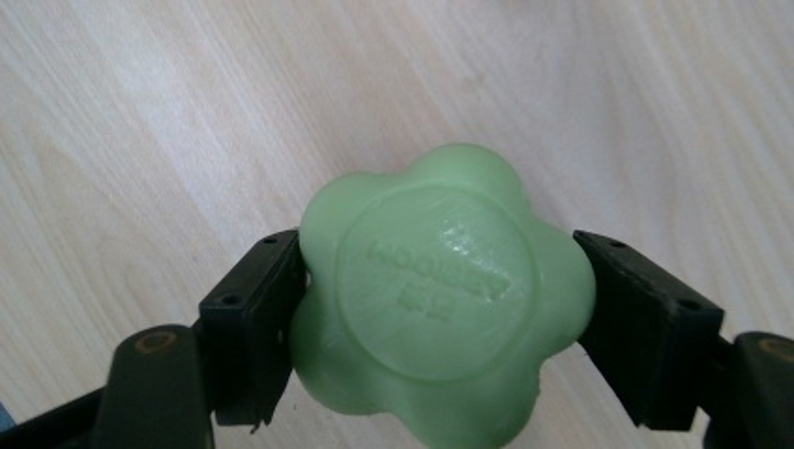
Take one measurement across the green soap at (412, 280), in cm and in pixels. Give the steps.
Physical size ≈ 5.2 cm
Opposite edges: (299, 237), (572, 341)
Size in the image = √((572 − 299)² + (341 − 237)²) = 292 px
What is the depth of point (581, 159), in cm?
14.7
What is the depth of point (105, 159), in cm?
14.8
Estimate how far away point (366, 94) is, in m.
0.145
